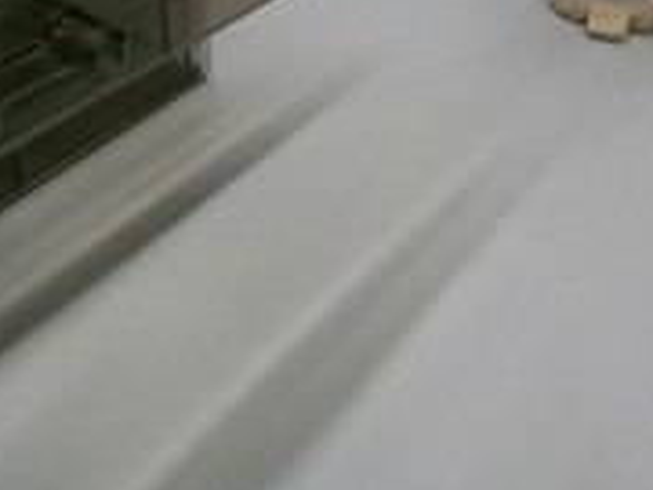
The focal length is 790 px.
From the look of it, the spot at pixel x=509, y=9 is 32.0 cm from the camera.
From the look of it, the spot at pixel x=70, y=433 is 16.7 cm from the camera.
From the look of it, the spot at pixel x=266, y=63 is 28.6 cm from the camera.
From the look of it, the spot at pixel x=589, y=397 is 17.8 cm from the camera.
From the look of it, the spot at pixel x=328, y=41 is 29.9 cm from the camera.
